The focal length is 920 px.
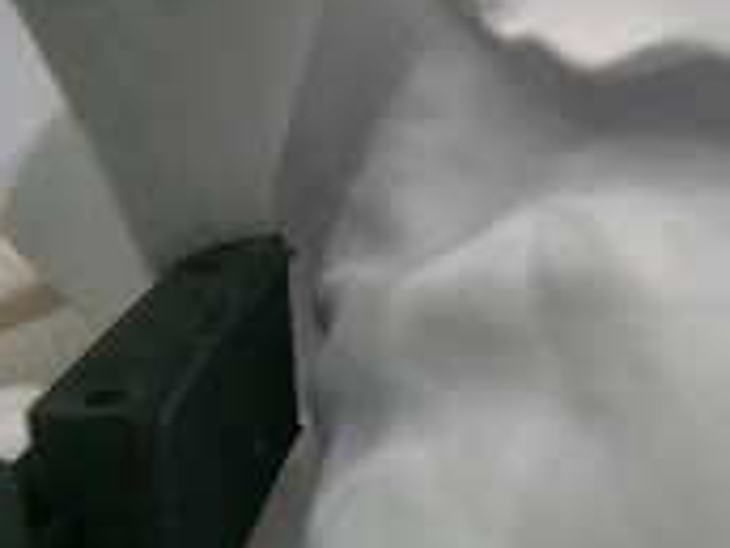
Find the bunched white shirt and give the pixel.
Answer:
[609,337]

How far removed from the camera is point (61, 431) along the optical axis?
0.07m

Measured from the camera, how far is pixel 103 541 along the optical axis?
68 millimetres

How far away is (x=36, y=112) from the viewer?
35.3 cm

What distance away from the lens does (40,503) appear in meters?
0.07

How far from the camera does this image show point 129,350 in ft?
0.26
